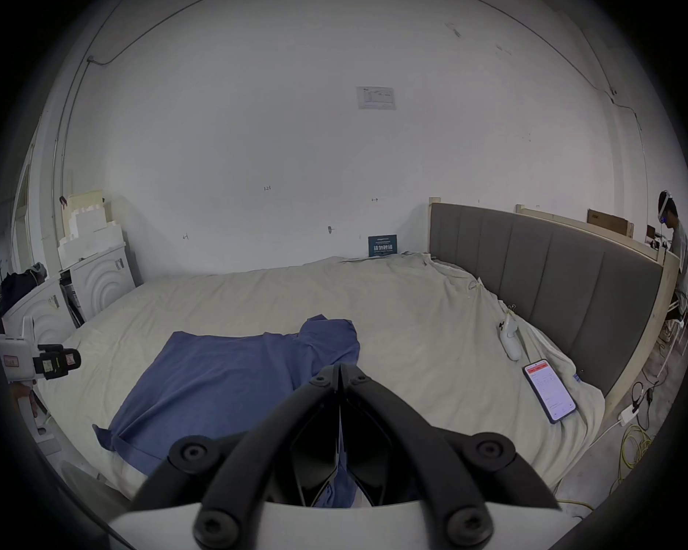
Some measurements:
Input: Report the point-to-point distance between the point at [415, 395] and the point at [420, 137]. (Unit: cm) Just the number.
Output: 128.7
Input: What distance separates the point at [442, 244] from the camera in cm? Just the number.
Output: 95.5
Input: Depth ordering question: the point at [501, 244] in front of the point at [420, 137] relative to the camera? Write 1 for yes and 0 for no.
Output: 1
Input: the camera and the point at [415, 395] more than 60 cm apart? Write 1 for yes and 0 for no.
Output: 0
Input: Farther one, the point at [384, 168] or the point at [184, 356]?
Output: point at [384, 168]
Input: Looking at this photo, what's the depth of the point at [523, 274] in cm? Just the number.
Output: 45.1
